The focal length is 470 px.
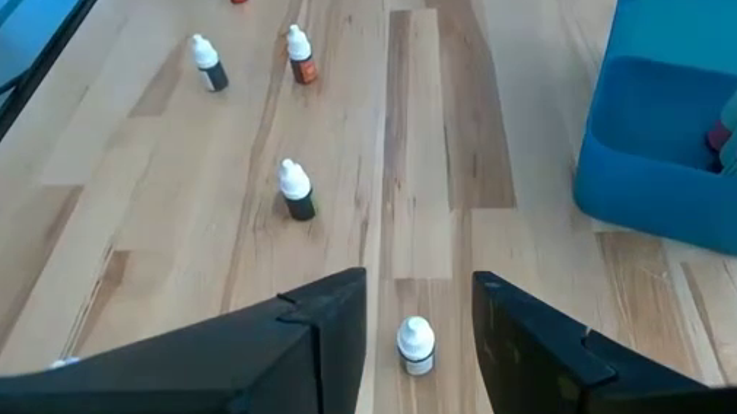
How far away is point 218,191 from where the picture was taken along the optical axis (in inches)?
13.08

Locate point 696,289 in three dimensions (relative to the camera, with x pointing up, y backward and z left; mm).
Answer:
(-46, -256, -181)

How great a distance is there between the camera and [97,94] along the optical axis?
1.351ft

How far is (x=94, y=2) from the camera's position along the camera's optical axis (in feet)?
1.667

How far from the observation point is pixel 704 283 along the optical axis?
0.257 meters

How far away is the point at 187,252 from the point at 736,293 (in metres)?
0.321

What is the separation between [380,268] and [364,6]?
0.283 metres

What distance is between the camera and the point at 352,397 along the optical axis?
84 mm

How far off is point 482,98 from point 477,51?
0.058 metres

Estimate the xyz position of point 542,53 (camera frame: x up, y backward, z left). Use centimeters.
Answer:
(12.6, -38.5, -14.3)

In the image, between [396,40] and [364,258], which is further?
[396,40]

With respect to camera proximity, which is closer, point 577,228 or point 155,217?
point 577,228

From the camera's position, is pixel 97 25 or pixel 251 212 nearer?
pixel 251 212

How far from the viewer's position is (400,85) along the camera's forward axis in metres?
0.379

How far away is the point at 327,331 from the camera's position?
2.69 inches

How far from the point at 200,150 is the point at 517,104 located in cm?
24.0

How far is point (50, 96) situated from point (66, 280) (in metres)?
0.202

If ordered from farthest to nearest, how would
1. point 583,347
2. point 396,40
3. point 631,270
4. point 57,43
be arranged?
1. point 57,43
2. point 396,40
3. point 631,270
4. point 583,347

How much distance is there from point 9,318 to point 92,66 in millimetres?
248

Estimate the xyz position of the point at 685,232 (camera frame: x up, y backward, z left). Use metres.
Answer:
(-0.014, -0.262, -0.179)

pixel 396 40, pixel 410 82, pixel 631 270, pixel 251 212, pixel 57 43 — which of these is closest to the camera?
pixel 631 270

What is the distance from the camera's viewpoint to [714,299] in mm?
251

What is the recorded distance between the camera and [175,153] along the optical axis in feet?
1.180
